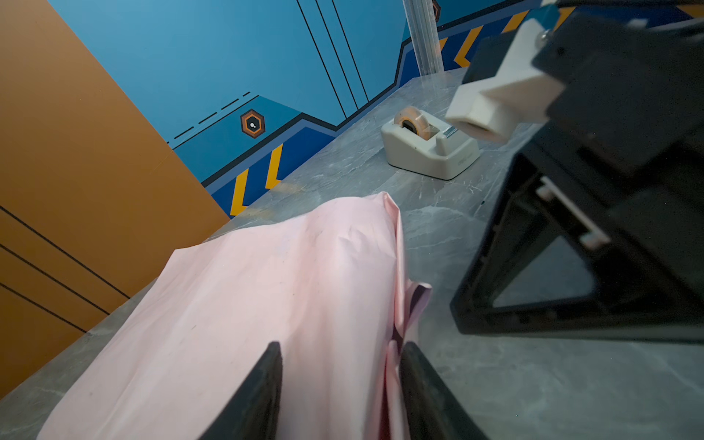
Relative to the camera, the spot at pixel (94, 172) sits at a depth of 0.362 metres.
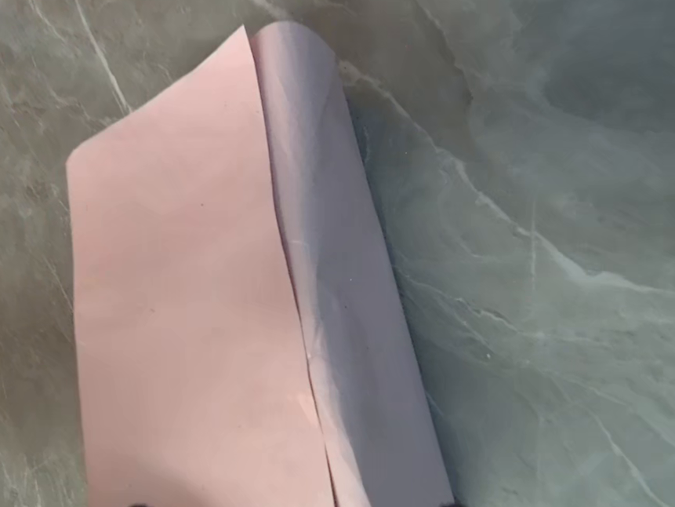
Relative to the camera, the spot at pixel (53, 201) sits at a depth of 0.395 metres.
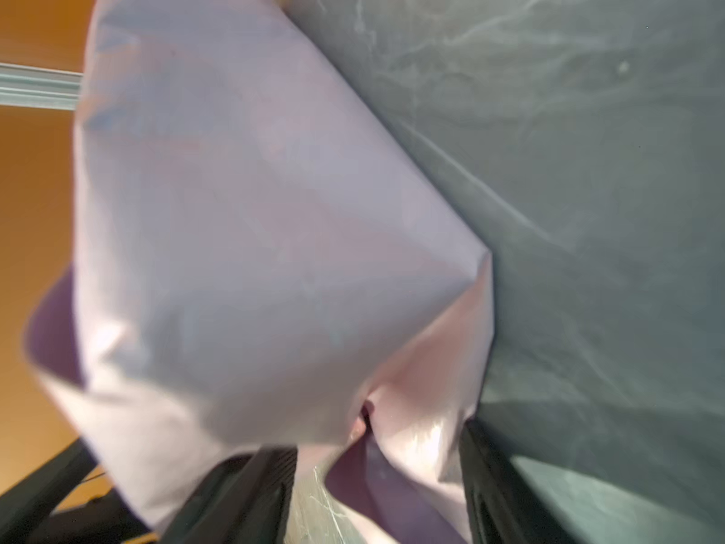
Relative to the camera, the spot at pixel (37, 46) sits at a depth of 0.469 metres.
